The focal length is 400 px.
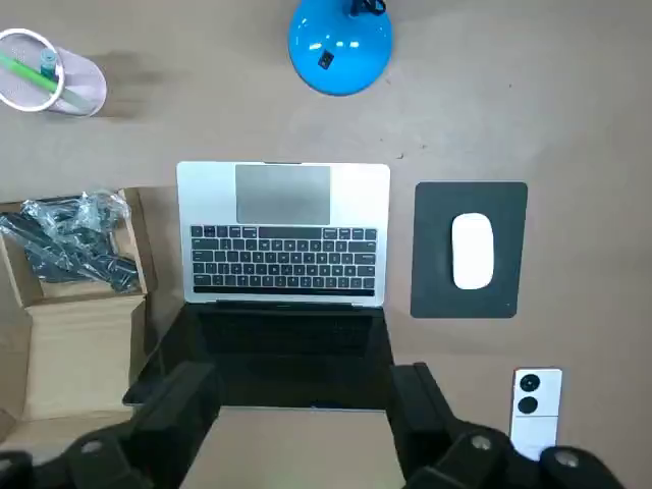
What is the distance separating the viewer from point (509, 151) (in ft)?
1.828

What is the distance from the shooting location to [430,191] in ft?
1.871

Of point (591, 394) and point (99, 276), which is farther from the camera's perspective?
point (591, 394)

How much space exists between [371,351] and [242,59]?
1.408 feet

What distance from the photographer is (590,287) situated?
0.595 metres

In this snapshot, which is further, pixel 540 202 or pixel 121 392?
pixel 540 202

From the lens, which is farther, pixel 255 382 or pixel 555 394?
pixel 555 394

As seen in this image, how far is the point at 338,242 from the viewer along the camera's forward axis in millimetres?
583

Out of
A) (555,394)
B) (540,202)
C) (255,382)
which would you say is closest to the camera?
(255,382)

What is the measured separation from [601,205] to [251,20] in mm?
560

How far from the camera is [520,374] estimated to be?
2.046 ft

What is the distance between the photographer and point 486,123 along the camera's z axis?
0.550 m

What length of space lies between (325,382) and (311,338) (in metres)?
0.089

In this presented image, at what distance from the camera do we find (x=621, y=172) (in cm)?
56.0

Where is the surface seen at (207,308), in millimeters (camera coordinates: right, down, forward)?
(-184, 90, 596)

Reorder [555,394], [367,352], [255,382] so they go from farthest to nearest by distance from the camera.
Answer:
[555,394]
[367,352]
[255,382]

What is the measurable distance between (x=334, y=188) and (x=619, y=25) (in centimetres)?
43.7

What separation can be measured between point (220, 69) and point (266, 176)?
6.22 inches

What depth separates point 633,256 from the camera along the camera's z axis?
1.916 ft

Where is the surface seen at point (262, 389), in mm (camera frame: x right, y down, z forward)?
(-74, 157, 437)

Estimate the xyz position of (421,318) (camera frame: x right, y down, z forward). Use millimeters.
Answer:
(143, 108, 610)

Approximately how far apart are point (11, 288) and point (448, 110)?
0.696 metres

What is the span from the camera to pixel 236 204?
1.882 feet
